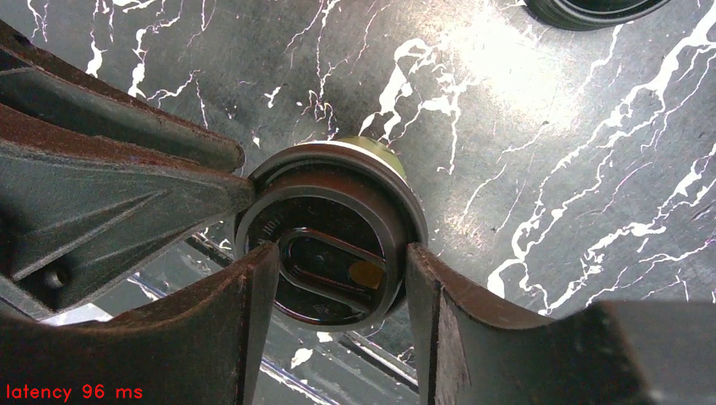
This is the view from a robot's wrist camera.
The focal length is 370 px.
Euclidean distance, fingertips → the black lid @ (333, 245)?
About 0.5 centimeters from the black lid @ (333, 245).
